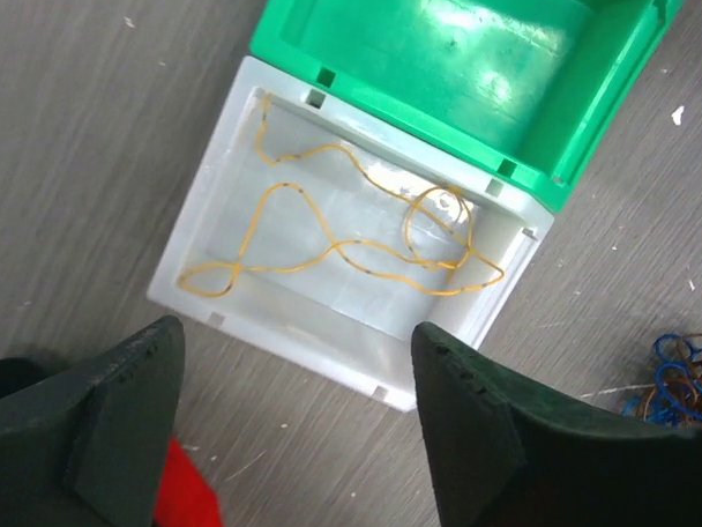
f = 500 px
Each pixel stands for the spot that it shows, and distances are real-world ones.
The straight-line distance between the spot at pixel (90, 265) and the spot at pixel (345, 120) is 192 millimeters.
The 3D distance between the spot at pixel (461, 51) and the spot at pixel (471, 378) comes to 241 millimeters.
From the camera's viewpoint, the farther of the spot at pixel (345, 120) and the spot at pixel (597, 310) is the spot at pixel (597, 310).
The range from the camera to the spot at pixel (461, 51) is 288 millimeters.
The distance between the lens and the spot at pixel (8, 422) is 66 millimeters.
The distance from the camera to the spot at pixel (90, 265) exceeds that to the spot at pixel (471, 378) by 203 millimeters.
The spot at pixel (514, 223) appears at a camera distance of 277 millimeters.
